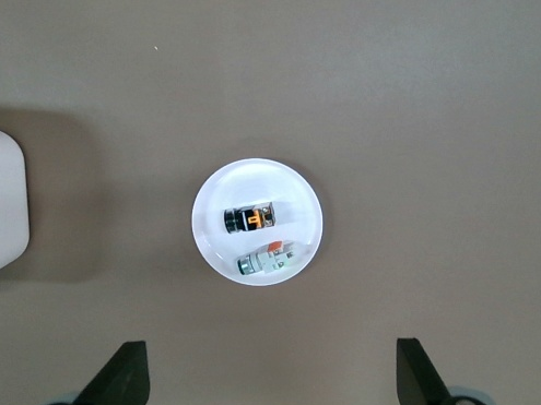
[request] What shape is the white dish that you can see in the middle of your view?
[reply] The dish is round.
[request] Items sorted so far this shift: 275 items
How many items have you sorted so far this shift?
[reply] I've sorted 275 items so far this shift.
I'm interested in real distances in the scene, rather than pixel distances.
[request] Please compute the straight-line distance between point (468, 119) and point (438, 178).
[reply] 0.089 m
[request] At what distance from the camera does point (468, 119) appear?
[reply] 0.553 m
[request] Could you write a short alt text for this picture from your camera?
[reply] Two small cylindrical items rest on a white plate on a plain grey-brown surface, seen from above.
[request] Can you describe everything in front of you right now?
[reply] I'm looking down at a plain grey-brown surface with a white plate holding two small cylinders, one mostly black with orange markings and one mostly pale with an orange-red patch. Part of a white object with rounded corners shows at the left edge, and my two dark gripper fingers reach in from the bottom.
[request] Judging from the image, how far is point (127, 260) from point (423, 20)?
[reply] 0.539 m
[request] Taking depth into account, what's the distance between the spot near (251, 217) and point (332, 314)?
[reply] 0.197 m
